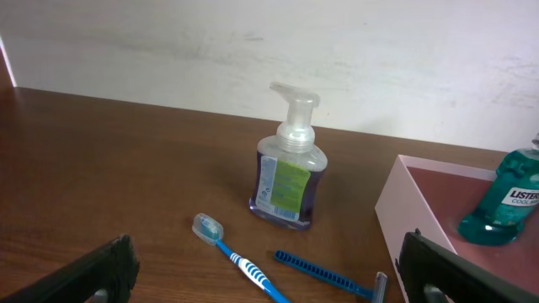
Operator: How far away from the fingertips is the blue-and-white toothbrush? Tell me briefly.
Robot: I estimate 22.2cm.
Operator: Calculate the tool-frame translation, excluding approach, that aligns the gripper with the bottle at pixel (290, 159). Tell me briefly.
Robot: Shift 2.2cm to the right and 6.3cm down.
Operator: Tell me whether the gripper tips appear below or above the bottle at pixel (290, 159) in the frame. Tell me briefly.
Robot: The gripper tips appear below the bottle at pixel (290, 159) in the frame.
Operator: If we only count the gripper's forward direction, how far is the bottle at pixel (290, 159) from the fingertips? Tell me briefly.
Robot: That'd be 18.8cm.
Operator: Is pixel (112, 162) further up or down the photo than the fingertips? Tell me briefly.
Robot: Pixel (112, 162) is further up in the photo.
